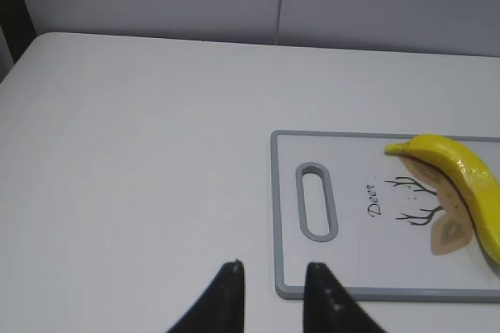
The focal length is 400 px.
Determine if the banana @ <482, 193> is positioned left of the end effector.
Nope.

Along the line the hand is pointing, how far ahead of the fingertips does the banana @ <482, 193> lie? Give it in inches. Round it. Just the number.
12

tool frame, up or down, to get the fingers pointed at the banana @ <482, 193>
down

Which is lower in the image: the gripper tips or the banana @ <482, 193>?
The gripper tips.

